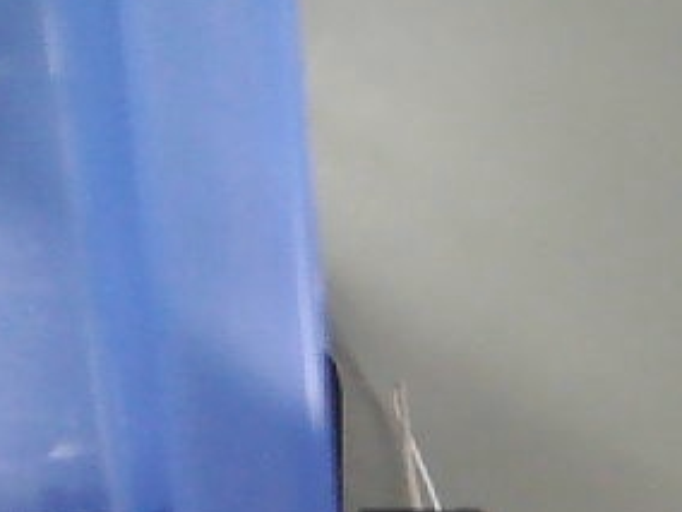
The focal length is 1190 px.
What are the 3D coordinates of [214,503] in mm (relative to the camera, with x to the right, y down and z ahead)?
(-11, 21, 102)

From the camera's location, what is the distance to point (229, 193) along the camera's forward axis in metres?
0.102

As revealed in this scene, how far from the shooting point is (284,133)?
10.2 cm

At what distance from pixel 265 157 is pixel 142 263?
3.5cm

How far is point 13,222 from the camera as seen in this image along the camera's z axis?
137 mm

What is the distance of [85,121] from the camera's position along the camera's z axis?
0.147 meters

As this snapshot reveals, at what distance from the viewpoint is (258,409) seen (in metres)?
0.105

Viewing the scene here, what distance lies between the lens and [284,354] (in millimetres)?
105

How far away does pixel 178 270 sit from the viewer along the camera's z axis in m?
0.105

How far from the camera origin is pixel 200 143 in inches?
3.99

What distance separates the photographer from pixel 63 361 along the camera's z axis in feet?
0.494

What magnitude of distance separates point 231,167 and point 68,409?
63mm

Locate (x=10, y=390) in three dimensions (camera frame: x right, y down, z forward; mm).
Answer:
(-41, 17, 146)

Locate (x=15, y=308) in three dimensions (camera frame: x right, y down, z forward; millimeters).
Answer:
(-40, 6, 143)
